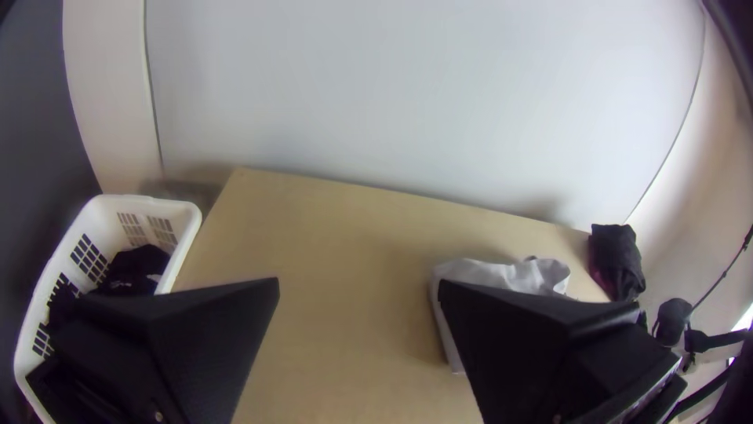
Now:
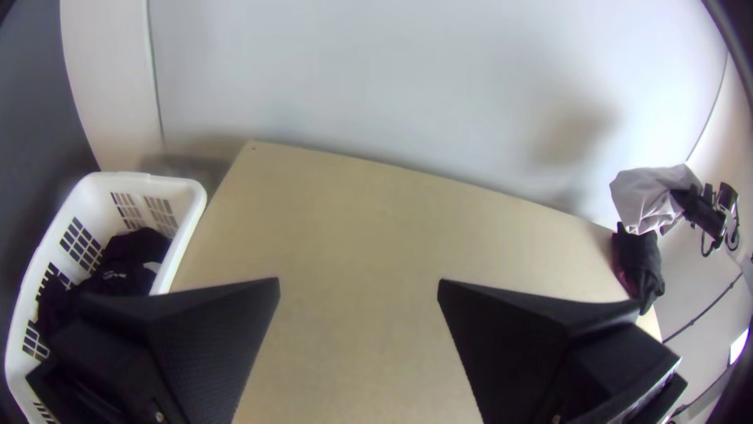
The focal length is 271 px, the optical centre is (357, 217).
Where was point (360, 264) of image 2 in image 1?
[332, 272]
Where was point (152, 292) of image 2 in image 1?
[154, 294]
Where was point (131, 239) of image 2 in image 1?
[135, 254]
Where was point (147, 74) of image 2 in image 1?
[147, 105]
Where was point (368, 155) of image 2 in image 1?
[347, 177]
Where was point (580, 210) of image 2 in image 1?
[555, 217]
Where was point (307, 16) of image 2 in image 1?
[286, 54]
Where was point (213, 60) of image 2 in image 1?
[206, 95]
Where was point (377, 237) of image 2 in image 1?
[349, 249]
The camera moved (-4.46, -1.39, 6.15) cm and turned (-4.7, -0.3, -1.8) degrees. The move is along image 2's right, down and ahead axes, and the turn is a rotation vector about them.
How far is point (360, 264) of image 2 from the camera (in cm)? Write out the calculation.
Match in image 1: (332, 272)
Lens distortion: small
With the camera's turn undone = (332, 272) rotated by (4.7, 0.3, 1.8) degrees = (332, 248)
Parallax in x = 332 - 360 = -28 px
Pixels from centre = 332 - 357 = -25 px
Depth = (focal length · move right - pixels from centre · move ahead) / parallax = (271 · (-4.46) - (-25) · 6.15) / (-28) = (-1208.66 - (-153.75)) / (-28) = -1054.91 / (-28) = 37.7 cm
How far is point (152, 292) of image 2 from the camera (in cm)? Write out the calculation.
Match in image 1: (154, 294)
Lens distortion: too large to triangulate
Depth by eye ≈ 27.1 cm
